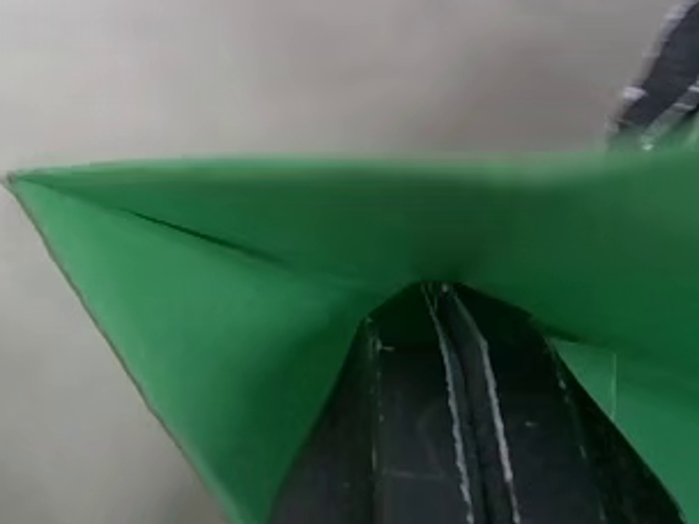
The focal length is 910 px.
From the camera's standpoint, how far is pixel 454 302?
8.5 centimetres

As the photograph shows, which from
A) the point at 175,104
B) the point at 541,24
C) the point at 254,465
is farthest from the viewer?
the point at 541,24

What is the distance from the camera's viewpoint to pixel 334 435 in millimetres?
72

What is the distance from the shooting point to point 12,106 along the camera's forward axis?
10.6 cm

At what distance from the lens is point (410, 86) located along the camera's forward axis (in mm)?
131

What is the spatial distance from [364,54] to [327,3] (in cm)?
1.1

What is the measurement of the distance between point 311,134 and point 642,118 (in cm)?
4.6

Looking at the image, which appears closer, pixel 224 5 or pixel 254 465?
pixel 254 465

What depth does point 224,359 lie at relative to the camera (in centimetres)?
9.5

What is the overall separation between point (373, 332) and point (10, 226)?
0.140 ft

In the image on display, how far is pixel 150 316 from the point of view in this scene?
3.79 inches

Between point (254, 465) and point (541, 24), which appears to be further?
point (541, 24)

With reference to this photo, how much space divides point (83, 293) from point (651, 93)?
6.1 centimetres

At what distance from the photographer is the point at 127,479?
0.287ft

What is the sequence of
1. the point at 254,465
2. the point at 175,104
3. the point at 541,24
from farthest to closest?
the point at 541,24
the point at 175,104
the point at 254,465

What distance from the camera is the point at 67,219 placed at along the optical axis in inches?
3.95

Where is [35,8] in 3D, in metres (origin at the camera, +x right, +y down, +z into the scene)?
(-0.040, -0.032, 0.116)

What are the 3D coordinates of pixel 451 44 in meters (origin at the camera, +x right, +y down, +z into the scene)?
(0.016, -0.033, 0.139)

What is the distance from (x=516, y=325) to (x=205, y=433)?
3.5 centimetres

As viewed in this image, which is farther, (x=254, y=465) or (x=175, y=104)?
(x=175, y=104)

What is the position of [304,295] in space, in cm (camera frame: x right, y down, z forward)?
(-0.5, 0.4, 10.2)

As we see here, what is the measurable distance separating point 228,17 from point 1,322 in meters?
0.056

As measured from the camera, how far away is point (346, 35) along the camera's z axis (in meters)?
0.133
